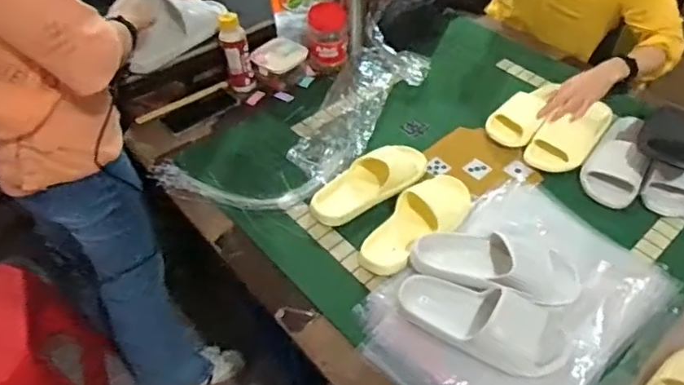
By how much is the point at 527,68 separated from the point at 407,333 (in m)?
0.73

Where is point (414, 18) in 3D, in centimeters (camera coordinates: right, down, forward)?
(17.4, -41.4, 130.9)

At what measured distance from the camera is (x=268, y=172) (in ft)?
3.64

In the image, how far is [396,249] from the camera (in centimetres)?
89.0

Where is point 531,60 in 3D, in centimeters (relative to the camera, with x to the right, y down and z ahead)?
(42.8, -29.7, 123.2)

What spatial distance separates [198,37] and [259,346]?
0.73 meters

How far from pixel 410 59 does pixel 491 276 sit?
600 mm

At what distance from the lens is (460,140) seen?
3.568 feet

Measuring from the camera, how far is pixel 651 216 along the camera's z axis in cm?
94.3

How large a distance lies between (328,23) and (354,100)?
8.46 inches

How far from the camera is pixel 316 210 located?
96.8 centimetres

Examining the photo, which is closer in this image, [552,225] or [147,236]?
[552,225]

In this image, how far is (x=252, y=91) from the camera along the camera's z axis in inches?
48.05

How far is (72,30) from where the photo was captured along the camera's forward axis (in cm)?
75.5

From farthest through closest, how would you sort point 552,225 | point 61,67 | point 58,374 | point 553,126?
point 58,374, point 553,126, point 552,225, point 61,67

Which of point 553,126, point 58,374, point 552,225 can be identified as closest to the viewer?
point 552,225

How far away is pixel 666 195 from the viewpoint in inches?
40.72

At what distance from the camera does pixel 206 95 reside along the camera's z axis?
3.893 ft

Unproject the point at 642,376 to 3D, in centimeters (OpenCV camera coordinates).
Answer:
(42.2, 25.8, 76.7)

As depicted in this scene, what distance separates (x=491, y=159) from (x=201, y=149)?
0.57 meters

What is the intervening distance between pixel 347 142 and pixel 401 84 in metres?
0.22

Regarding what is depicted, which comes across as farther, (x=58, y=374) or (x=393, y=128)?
(x=58, y=374)

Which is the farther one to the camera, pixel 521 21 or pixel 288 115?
pixel 521 21
